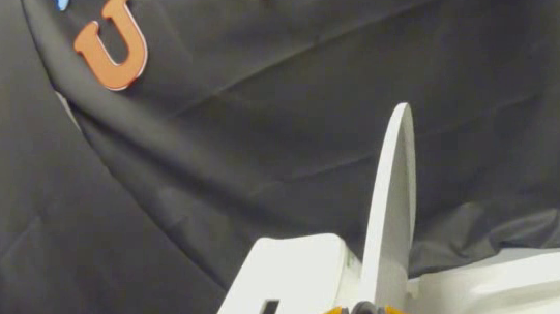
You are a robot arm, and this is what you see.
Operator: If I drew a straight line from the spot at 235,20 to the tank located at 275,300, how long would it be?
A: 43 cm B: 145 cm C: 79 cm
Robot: C
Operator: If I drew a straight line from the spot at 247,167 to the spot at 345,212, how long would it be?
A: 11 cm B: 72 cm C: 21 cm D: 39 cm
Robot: D
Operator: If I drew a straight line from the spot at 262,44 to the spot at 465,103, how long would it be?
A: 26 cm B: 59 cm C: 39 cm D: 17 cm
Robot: B
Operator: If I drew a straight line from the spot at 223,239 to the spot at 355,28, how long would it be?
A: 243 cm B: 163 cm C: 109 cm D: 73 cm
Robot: C
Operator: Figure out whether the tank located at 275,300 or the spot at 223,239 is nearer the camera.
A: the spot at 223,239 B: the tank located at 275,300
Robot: B
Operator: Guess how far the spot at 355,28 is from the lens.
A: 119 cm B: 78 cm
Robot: B
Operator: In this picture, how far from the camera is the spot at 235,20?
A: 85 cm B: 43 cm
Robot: A
